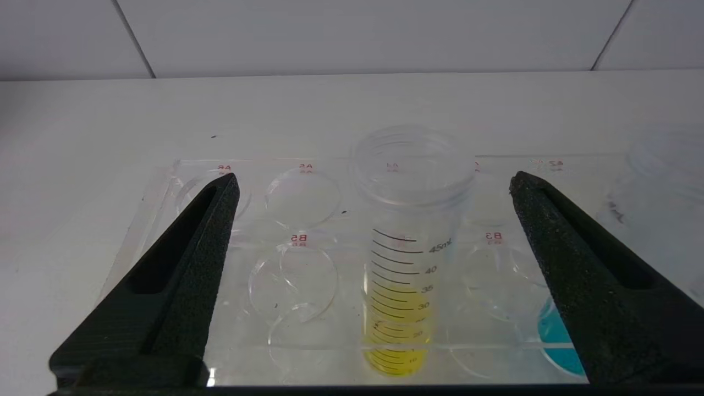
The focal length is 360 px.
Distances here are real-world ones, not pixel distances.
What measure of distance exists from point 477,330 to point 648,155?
19.9 cm

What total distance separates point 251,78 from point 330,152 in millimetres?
120

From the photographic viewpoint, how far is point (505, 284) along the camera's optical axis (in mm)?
198

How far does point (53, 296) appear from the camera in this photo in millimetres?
199

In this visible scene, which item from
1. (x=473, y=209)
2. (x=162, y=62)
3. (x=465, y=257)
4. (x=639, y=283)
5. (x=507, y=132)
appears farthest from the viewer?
(x=162, y=62)

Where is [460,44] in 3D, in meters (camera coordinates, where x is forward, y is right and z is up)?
(0.305, 0.097, 0.131)

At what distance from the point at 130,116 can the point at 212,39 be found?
0.09 metres

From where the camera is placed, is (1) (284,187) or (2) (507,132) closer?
(1) (284,187)

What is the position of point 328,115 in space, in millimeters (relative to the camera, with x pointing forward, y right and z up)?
(289, -17, 65)

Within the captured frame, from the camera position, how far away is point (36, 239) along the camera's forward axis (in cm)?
22.3

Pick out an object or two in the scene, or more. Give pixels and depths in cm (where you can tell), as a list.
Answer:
- rack [165, 186]: 24.7 cm
- yellow tube [402, 264]

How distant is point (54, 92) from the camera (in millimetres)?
314

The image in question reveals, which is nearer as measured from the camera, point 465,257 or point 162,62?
point 465,257

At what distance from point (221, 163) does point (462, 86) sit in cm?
21.2

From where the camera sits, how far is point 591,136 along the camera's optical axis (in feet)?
0.89

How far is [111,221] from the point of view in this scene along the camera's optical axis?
230mm

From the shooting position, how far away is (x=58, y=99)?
30.7 cm

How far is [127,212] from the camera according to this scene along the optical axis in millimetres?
234
